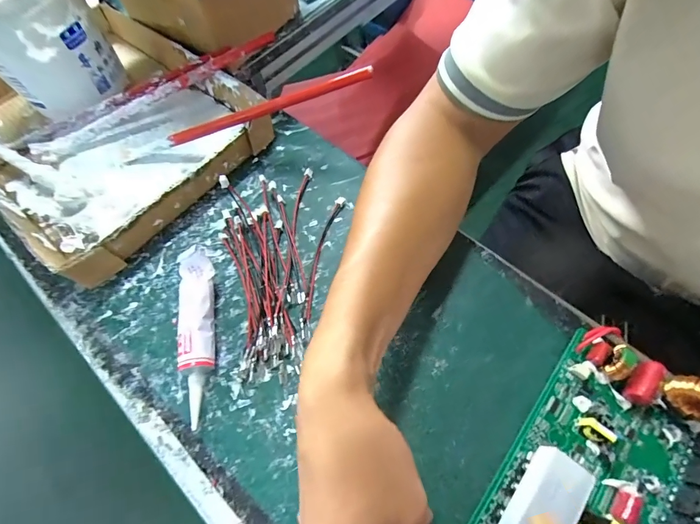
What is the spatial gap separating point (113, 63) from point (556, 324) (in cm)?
52.0

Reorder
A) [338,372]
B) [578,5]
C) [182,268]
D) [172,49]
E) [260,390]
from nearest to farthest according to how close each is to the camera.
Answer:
[338,372] < [578,5] < [260,390] < [182,268] < [172,49]

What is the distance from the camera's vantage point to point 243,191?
0.35 meters

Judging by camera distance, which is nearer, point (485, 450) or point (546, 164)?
point (485, 450)

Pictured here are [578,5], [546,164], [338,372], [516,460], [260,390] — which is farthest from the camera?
[546,164]

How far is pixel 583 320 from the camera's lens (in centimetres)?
28.4

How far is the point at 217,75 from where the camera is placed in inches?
15.18

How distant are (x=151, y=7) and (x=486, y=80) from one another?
42.2cm

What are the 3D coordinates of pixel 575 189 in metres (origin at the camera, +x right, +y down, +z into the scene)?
(0.282, -0.090, 0.454)

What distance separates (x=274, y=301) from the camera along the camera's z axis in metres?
0.29

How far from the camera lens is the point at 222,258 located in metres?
0.32

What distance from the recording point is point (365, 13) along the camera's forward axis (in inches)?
21.25

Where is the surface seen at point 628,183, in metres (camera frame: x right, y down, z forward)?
(0.229, -0.064, 0.300)

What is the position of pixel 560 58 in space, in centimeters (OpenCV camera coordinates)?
(13.1, -12.6, 22.6)

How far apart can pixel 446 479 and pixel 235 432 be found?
148mm

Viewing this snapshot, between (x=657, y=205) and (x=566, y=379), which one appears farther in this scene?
(x=657, y=205)

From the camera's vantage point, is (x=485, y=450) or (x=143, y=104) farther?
(x=143, y=104)

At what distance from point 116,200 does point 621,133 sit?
1.413 feet

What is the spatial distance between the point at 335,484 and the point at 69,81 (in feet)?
1.52

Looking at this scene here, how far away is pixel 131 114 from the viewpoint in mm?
386

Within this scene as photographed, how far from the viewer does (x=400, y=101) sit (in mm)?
956

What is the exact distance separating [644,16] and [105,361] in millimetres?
423

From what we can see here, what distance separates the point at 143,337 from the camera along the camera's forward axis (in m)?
0.29
